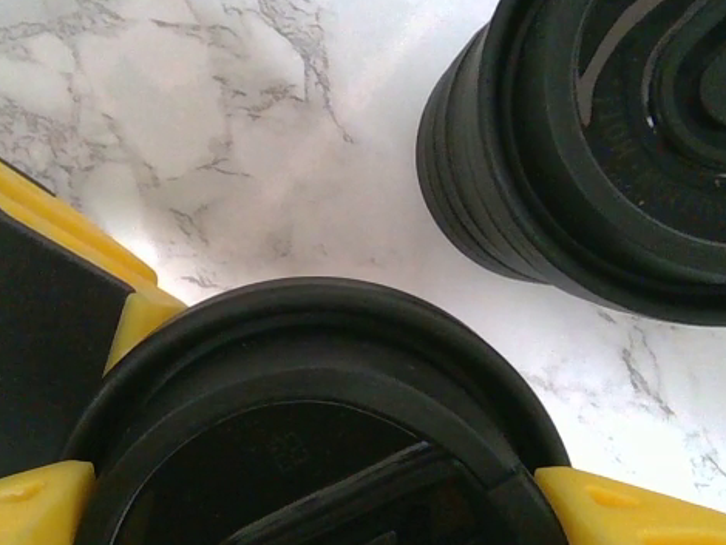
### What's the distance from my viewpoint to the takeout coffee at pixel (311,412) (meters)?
around 0.082 m

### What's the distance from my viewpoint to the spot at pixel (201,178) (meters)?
around 0.207 m

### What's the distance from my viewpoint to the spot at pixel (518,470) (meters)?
around 0.081 m

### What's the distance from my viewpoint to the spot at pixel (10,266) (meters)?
around 0.089 m

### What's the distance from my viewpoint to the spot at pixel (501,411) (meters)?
around 0.097 m

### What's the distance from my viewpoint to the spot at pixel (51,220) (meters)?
around 0.136 m

